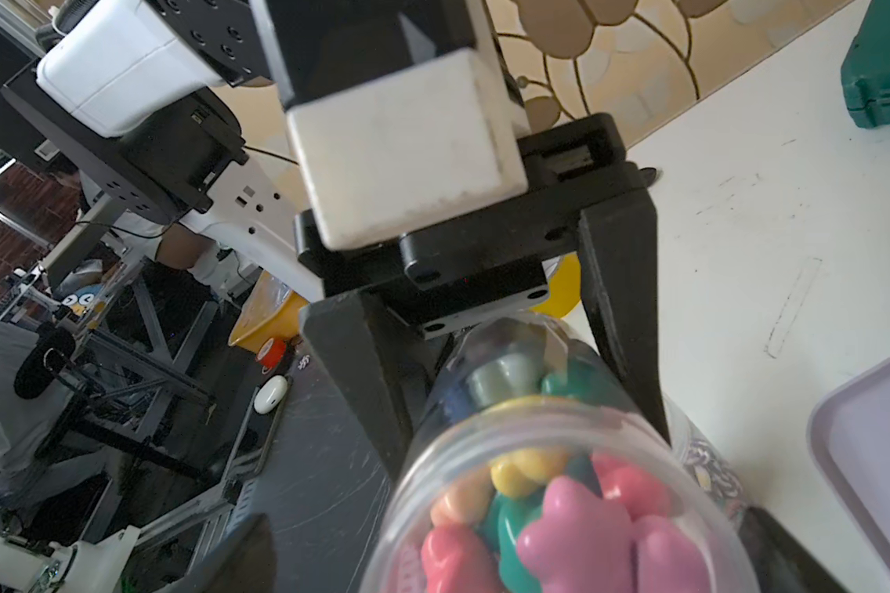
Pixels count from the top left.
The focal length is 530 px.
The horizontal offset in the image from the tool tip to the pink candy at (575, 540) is 13 mm to the right.
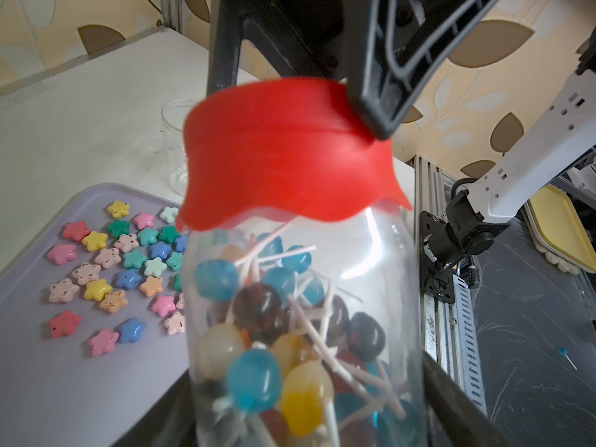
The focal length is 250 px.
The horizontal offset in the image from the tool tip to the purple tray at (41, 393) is 249 mm to the left.
